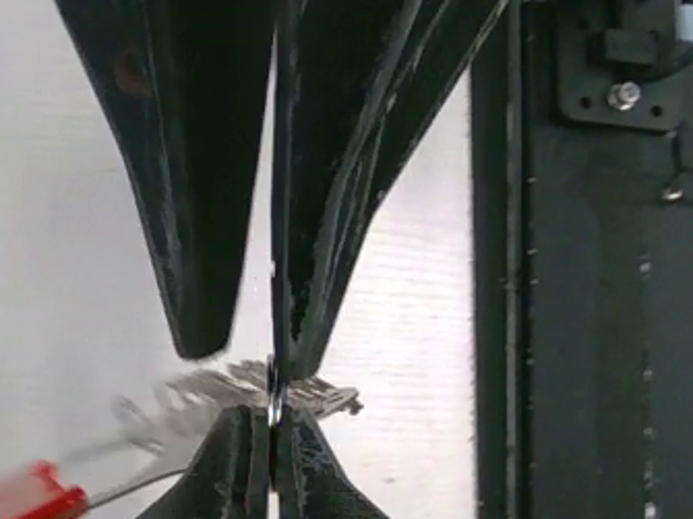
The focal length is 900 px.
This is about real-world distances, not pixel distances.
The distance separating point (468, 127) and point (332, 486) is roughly 352 mm.
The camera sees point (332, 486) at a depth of 104 mm.
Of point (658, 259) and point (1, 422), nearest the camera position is point (1, 422).
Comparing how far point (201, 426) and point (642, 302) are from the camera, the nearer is point (201, 426).
